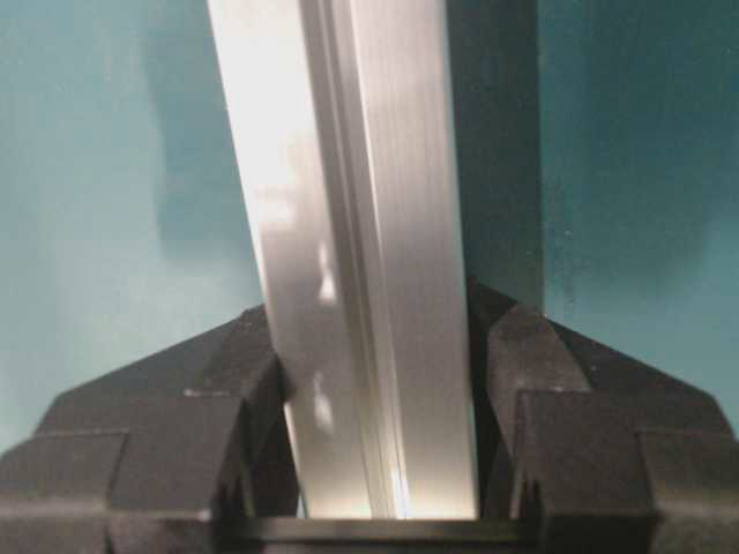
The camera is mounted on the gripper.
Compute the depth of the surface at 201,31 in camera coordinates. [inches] 5.9in
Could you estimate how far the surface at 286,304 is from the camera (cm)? 11.1cm
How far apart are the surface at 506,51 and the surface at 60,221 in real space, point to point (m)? 0.103m
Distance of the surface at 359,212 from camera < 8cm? no
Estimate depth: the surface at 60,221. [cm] 16.7cm
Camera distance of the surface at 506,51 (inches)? 5.9in
